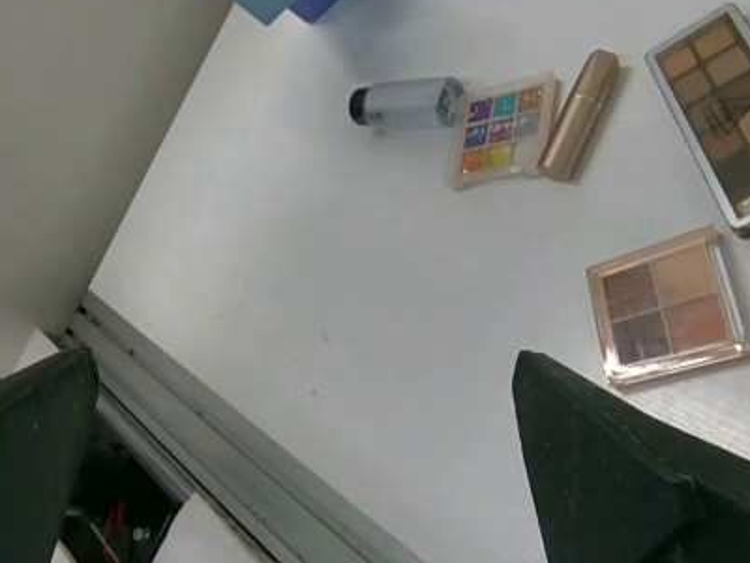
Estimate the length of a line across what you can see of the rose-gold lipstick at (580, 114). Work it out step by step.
True span ≈ 8.3 cm
Edge pixels: (550, 179), (609, 53)
Span in pixels = √((609 − 550)² + (179 − 53)²) = 139 px
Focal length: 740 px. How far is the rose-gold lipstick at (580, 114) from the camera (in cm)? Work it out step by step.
Depth = focal length × true span / span in pixels = 740 × 8.3 / 139 = 44.2 cm
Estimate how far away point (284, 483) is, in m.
0.512
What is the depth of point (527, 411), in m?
0.137
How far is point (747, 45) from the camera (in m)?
0.384
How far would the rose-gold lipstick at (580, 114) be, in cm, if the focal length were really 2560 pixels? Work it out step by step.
Depth = focal length × true span / span in pixels = 2560 × 8.3 / 139 = 152.9 cm
